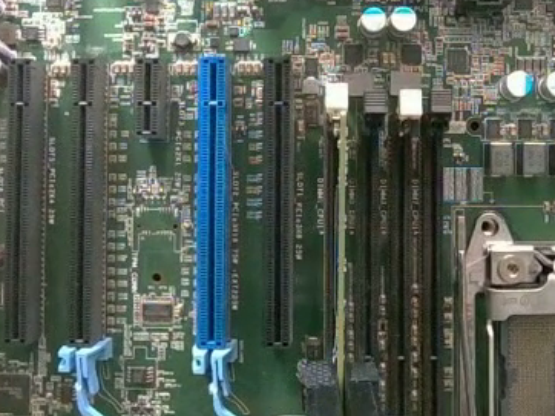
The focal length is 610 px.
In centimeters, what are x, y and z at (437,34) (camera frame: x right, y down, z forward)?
(5.2, -5.6, 19.0)

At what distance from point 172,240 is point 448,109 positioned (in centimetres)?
9.6

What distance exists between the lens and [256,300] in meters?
0.198

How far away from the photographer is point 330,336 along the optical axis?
0.196 m

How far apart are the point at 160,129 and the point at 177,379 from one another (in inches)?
3.17

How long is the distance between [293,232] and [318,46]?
61 mm

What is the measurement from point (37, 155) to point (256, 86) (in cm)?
7.4

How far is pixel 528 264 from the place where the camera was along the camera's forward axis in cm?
18.7

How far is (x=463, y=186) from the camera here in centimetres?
19.1

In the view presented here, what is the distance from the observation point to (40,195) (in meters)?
0.199

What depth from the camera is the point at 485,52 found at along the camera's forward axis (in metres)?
0.189

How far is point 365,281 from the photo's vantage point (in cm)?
19.3

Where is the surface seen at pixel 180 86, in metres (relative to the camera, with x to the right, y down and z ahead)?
(-0.032, -0.040, 0.197)

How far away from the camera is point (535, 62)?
0.188 metres

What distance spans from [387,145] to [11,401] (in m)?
0.147

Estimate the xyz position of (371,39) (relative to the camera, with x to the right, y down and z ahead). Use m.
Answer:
(0.031, -0.055, 0.192)

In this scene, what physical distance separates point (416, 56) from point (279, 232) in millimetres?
72

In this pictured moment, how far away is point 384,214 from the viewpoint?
0.191 meters
